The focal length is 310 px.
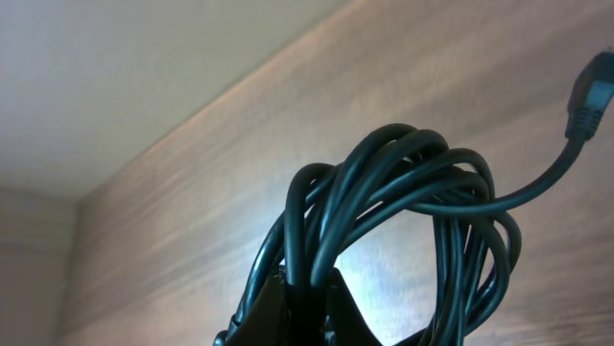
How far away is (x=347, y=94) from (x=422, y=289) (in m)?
0.209

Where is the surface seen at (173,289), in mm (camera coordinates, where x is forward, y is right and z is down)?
(429, -187, 161)

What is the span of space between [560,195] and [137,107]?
20.75 inches

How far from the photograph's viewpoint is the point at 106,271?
55.9cm

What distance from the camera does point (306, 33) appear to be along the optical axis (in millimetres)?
411

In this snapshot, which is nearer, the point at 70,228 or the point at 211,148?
the point at 211,148

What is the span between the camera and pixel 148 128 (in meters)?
0.527

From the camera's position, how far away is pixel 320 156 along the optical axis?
34.1 centimetres

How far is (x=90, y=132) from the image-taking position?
1.680ft

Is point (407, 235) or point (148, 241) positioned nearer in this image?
point (407, 235)

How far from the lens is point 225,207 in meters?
0.412

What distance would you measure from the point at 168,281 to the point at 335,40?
1.298ft

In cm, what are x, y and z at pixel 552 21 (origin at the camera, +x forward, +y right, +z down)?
(24.2, 19.3, -12.0)

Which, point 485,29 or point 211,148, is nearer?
point 485,29

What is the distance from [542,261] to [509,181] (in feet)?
0.193

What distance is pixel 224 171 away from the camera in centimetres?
43.4

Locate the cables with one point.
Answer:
(403, 187)

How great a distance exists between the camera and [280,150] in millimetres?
381
